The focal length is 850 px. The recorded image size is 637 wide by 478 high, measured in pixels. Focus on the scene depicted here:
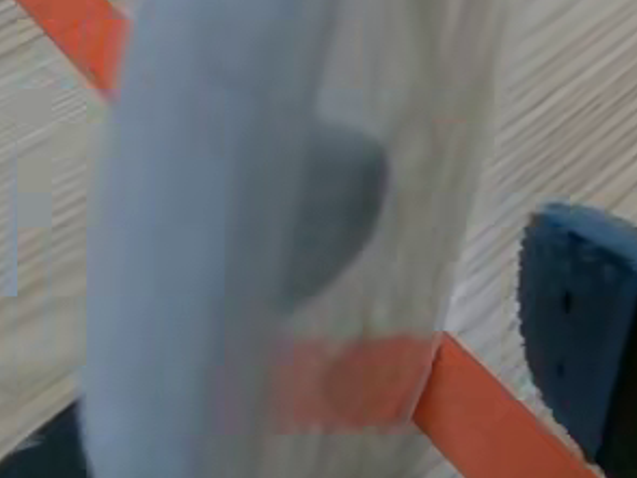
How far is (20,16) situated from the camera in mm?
230

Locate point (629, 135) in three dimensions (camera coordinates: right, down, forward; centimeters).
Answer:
(8.0, -2.7, 21.3)

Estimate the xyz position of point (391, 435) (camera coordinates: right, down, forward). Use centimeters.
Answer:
(1.4, 3.8, 16.5)

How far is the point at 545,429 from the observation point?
0.550ft

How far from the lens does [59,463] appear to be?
83 millimetres

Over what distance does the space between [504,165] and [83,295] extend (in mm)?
102

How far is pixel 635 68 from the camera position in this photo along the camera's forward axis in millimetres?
228

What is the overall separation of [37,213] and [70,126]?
0.026 metres

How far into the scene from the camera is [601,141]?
0.695 feet

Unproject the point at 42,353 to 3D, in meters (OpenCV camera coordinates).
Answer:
(-0.055, 0.023, 0.175)

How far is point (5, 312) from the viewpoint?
180 mm

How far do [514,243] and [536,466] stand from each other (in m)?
0.052

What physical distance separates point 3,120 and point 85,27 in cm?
3.7

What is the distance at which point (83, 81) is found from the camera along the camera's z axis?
0.714 ft

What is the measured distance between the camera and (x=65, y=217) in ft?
0.635

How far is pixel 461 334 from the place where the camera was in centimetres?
18.0
